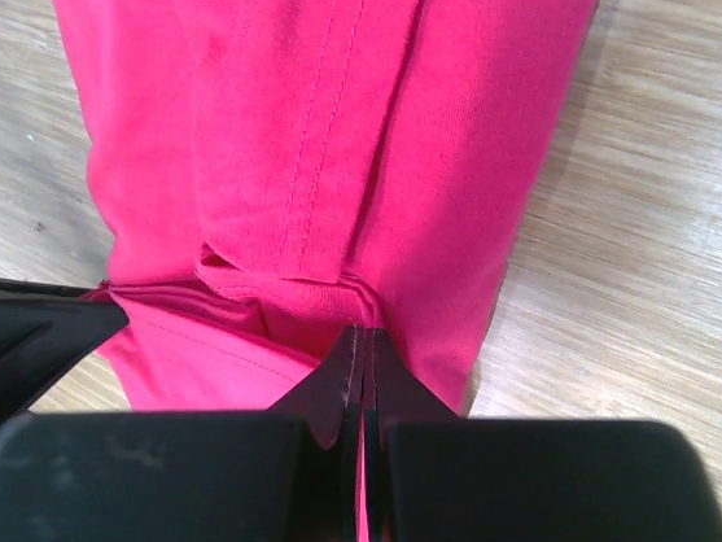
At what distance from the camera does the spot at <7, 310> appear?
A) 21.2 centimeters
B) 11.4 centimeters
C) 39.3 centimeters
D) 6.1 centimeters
A) 21.2 centimeters

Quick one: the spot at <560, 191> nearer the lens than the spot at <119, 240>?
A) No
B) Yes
B) Yes

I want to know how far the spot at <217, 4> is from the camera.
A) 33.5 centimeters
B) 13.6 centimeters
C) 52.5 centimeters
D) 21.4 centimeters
B) 13.6 centimeters

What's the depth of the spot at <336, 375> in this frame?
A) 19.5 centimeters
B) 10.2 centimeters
B) 10.2 centimeters

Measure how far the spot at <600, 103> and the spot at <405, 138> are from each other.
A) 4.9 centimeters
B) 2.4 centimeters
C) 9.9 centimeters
A) 4.9 centimeters

